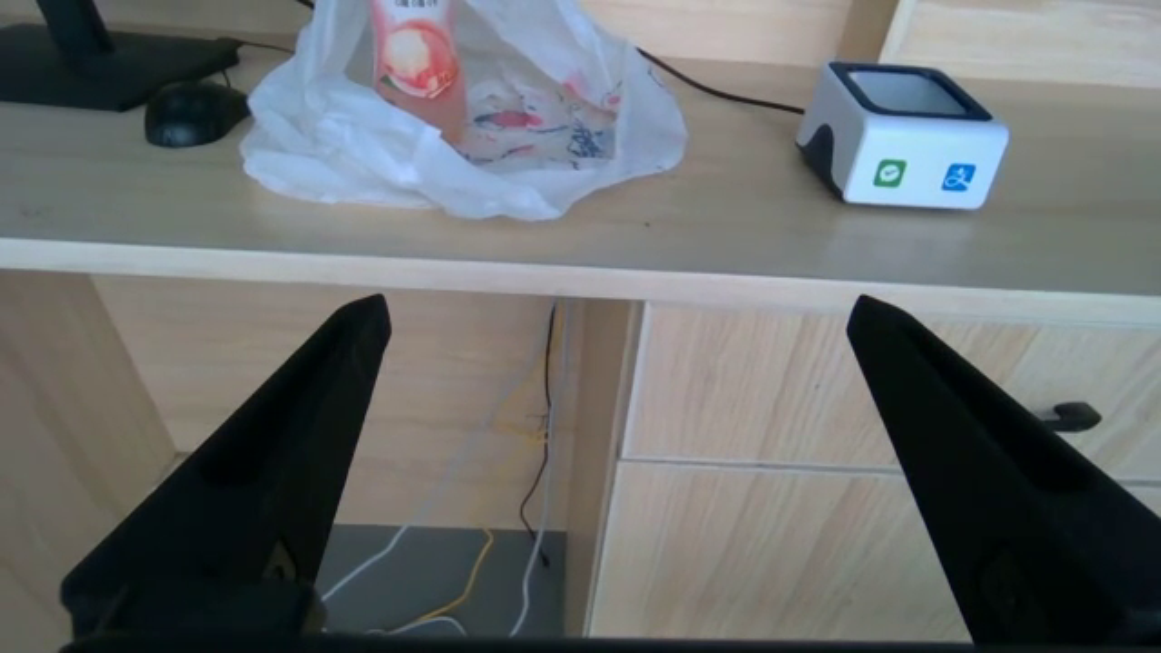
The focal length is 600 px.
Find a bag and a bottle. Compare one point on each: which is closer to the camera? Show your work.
Bag: at (574, 115), depth ≈ 49.4 cm
Bottle: at (418, 60), depth ≈ 40.2 cm
Comparison: 40.2 < 49.4
Closer to the camera: bottle
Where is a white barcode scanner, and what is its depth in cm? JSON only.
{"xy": [900, 142], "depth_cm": 37.9}
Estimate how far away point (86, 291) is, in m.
0.885
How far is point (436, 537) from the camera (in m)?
1.236
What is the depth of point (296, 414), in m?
0.093
